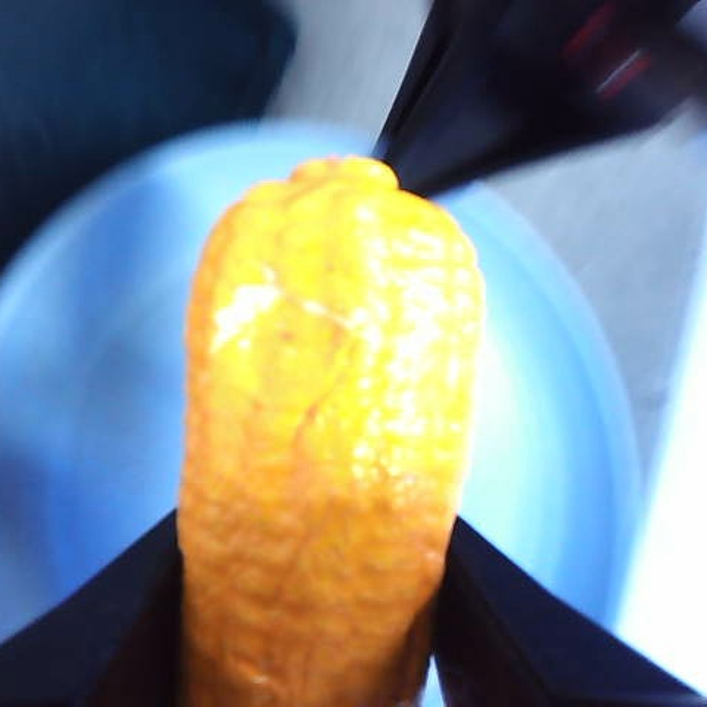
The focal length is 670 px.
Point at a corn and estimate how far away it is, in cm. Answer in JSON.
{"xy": [327, 441], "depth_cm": 8.1}
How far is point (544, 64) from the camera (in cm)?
15.0
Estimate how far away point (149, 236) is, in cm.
23.5
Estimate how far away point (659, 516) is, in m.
0.310
